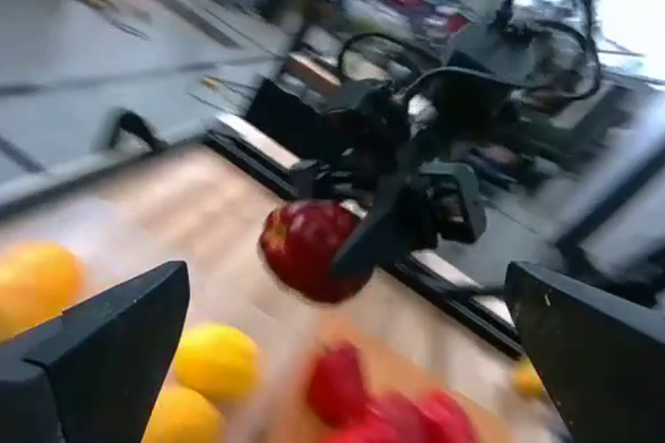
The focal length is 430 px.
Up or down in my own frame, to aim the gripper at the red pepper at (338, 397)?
It's down in the gripper's frame.

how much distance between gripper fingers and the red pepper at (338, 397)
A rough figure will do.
About 36 centimeters from the red pepper at (338, 397).

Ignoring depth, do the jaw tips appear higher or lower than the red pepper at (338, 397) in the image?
The jaw tips are higher in the image.

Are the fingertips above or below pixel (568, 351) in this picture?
The fingertips appear above pixel (568, 351) in the picture.

